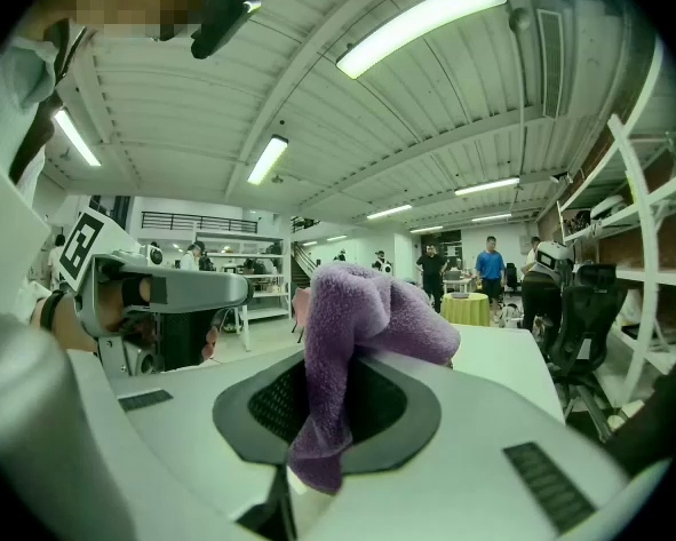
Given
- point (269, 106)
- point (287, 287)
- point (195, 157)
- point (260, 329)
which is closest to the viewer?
point (269, 106)

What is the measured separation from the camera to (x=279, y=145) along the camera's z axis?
66.27 inches

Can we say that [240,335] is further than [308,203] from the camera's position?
No

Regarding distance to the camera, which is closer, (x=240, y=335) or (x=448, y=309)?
(x=448, y=309)

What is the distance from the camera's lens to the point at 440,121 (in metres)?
1.60

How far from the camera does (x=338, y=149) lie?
7.584 feet

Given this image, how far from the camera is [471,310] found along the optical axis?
1.80m

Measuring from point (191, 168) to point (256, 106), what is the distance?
1.93 meters

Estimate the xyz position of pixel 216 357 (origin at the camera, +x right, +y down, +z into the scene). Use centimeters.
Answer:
(-157.6, 116.6, 186.5)

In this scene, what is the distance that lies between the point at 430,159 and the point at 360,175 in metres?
1.29

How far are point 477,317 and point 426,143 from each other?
8.042 feet

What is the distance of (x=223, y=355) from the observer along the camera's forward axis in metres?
1.96

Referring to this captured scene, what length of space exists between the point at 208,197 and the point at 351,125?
3.43m

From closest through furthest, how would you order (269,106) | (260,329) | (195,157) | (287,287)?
(269,106) < (195,157) < (260,329) < (287,287)

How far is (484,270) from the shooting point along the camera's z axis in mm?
2985

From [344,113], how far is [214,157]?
6.695 ft

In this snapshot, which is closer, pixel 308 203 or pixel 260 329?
pixel 260 329

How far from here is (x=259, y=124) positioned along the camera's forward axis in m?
1.45

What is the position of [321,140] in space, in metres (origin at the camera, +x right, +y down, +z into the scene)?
(-0.217, -1.851, 2.078)

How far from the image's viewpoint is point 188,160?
1.98 m

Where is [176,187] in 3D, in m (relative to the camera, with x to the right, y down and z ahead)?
(-3.502, -1.777, 2.650)

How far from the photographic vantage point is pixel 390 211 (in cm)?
402.4

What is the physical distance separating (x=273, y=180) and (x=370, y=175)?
1.67 metres
